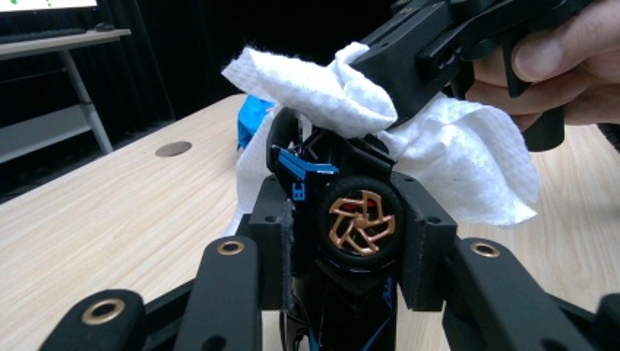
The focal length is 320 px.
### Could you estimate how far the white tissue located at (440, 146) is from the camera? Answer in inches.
about 3.8 inches

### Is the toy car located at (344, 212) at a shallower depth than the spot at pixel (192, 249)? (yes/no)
yes

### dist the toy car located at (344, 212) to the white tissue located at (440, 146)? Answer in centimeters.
about 4.0 centimeters

